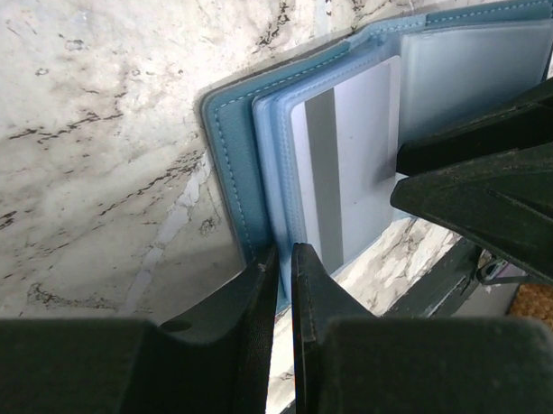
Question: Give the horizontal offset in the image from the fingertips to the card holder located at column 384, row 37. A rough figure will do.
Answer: Right: 4 cm.

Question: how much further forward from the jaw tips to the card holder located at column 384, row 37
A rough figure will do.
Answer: Approximately 6 cm.

